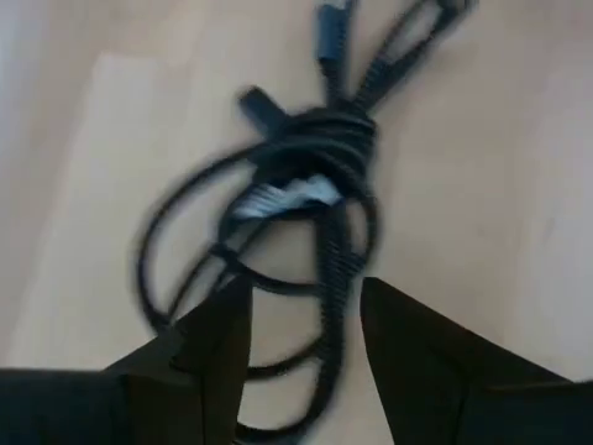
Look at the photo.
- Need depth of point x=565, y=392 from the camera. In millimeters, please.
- Roughly 43 mm.
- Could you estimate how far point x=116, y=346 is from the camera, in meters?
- The depth is 0.157 m.
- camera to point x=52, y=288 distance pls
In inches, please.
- It's 6.4 in away.
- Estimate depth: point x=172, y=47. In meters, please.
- Around 0.180 m.
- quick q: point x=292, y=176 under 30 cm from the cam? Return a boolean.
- true
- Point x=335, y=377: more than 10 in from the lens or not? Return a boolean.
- false
